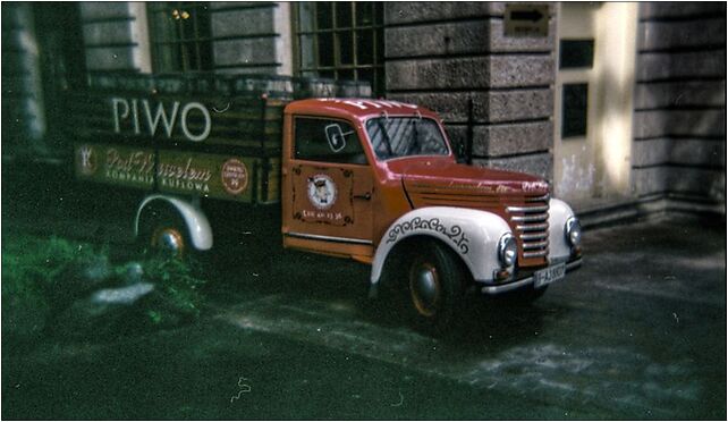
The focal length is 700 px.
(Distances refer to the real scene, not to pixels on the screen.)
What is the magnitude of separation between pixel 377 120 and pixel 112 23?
7.10m

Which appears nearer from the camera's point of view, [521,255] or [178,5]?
[521,255]

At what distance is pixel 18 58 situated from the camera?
1158 cm

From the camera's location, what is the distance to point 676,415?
4.58 meters

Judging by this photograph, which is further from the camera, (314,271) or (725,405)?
(314,271)

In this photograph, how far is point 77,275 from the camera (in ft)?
19.3

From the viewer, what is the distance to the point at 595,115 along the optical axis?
1090 cm

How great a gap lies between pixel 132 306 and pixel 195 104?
2.22 m

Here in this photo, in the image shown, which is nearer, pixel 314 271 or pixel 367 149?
pixel 367 149

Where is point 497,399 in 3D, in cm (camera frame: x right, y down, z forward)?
(91, 129, 477)

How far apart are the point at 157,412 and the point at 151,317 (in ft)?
5.40

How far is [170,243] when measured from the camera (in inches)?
287

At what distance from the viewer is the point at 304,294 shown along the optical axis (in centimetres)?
719

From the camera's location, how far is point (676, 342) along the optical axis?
19.2 feet

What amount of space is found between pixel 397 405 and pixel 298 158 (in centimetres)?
287

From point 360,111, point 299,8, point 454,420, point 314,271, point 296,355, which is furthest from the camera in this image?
point 299,8

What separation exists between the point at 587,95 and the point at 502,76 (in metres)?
2.50

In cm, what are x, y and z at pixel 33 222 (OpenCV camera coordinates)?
(-261, 9, 554)

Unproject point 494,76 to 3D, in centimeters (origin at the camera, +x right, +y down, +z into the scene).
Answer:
(165, -169, 881)

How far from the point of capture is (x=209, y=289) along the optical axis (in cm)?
721

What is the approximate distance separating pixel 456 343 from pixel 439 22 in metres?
4.86

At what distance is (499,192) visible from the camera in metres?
5.91

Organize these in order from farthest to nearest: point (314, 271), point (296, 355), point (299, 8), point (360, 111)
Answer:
1. point (299, 8)
2. point (314, 271)
3. point (360, 111)
4. point (296, 355)
